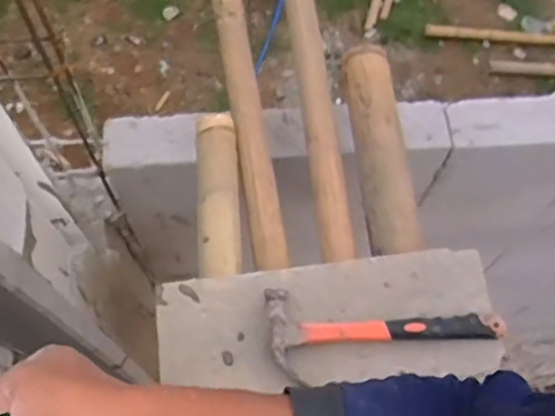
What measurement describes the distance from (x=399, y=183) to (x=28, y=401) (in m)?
0.60

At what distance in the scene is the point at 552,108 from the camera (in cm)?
113.6

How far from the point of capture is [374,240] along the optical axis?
85.5 centimetres

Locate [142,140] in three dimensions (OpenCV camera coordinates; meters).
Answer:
(-0.231, -0.117, 1.064)

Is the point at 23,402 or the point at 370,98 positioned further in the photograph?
the point at 370,98

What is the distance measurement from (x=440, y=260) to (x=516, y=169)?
24.42 inches

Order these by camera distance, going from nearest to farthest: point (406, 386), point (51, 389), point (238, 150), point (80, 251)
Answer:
point (51, 389)
point (406, 386)
point (238, 150)
point (80, 251)

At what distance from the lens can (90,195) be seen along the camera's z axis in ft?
4.29

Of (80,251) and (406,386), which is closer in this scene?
(406,386)

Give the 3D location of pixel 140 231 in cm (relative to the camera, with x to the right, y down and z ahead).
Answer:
(-28.9, 4.9, 131.1)

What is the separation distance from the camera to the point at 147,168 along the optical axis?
1.08 meters

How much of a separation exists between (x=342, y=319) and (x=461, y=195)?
0.79m

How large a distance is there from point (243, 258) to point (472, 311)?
299 millimetres

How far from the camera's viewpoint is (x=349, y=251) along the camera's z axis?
2.833ft

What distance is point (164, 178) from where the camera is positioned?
1.10 metres

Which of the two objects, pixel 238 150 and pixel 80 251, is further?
pixel 80 251

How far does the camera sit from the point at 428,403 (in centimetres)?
40.6

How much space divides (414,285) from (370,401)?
401 mm

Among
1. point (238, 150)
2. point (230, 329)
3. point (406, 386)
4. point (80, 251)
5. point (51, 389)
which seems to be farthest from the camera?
point (80, 251)

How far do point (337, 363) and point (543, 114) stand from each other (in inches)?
26.96

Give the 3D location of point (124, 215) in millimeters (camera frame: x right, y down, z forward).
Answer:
(-309, 15, 1261)

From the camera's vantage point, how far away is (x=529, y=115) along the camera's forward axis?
1.15 meters

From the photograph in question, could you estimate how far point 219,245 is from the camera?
0.81 meters
